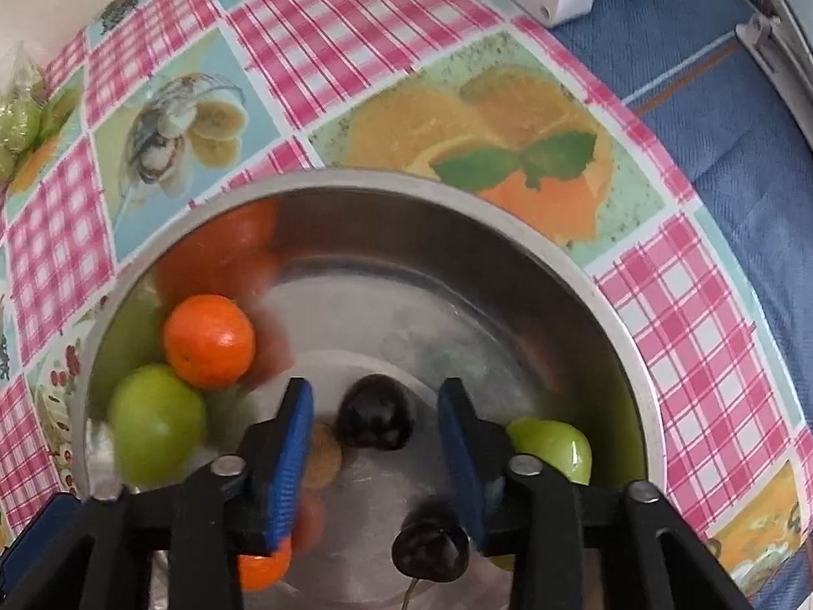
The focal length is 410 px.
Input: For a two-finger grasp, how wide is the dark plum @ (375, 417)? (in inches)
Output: 1.0 inches.
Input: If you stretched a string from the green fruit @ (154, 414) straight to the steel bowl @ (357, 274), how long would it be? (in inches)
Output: 3.8 inches.
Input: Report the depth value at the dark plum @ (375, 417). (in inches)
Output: 5.0 inches.
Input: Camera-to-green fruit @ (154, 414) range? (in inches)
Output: 5.3 inches.
